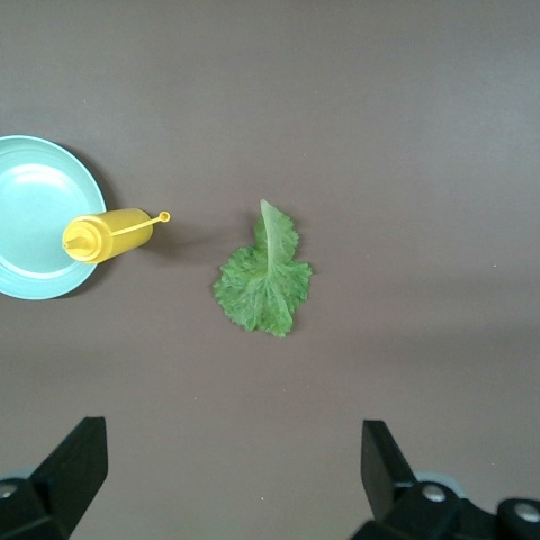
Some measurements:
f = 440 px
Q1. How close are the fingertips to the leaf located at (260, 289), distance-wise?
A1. 38.8 centimeters.

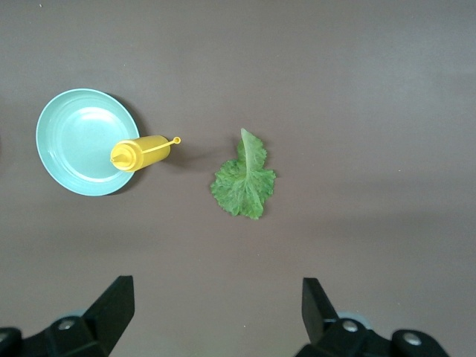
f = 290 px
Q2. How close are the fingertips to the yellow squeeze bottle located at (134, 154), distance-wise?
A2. 29.3 centimeters.

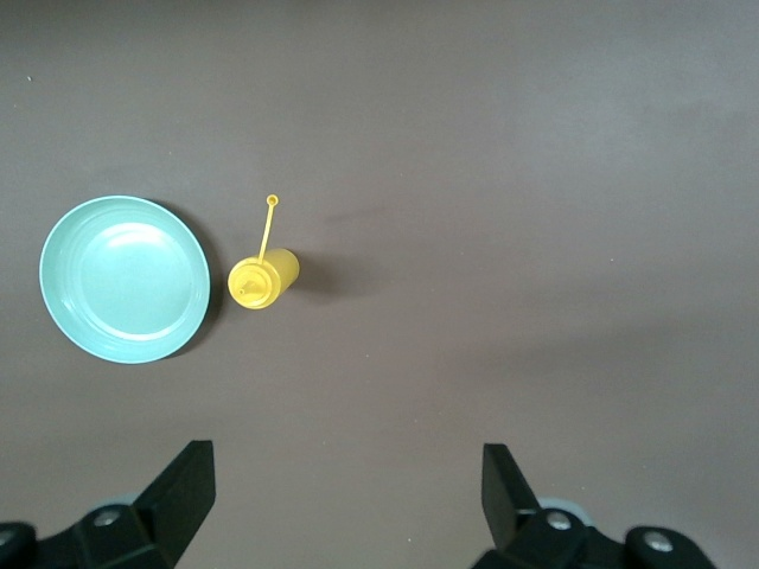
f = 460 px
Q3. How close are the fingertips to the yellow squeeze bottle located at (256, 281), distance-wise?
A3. 27.5 centimeters.

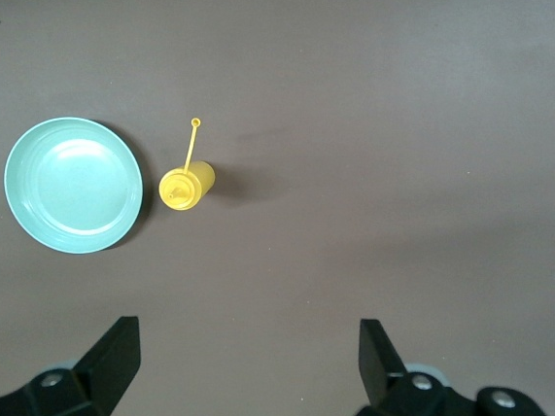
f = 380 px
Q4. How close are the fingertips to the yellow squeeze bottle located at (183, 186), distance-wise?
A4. 27.6 centimeters.

